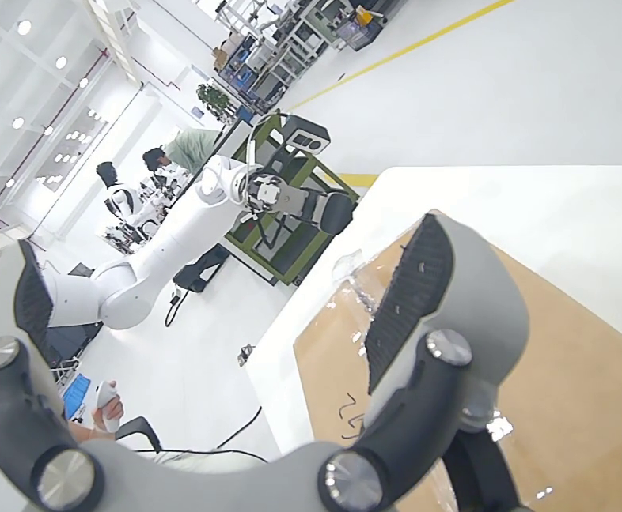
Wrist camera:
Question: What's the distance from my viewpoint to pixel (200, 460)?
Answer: The camera is separated from pixel (200, 460) by 91.9 cm.

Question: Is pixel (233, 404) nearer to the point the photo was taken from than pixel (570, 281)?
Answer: no

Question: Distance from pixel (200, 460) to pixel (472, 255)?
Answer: The vector from pixel (472, 255) to pixel (200, 460) has a length of 101.6 cm.

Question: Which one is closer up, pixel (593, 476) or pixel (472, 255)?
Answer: Of the two, pixel (593, 476) and pixel (472, 255), the one nearest the camera is pixel (472, 255).

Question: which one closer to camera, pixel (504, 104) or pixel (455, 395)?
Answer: In the comparison between pixel (504, 104) and pixel (455, 395), the closer to the camera is pixel (455, 395).

